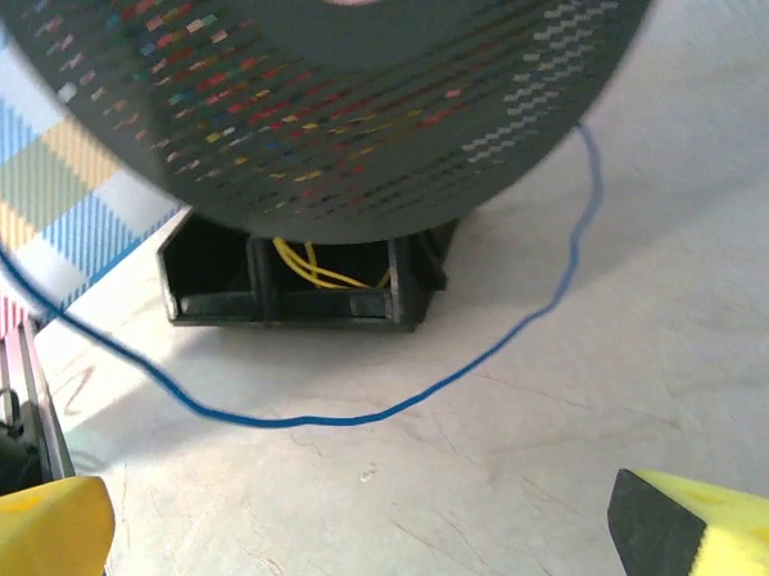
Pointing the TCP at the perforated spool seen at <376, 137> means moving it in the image up.
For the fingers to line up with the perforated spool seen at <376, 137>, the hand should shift 6 mm to the right.
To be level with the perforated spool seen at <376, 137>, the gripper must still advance 95 mm.
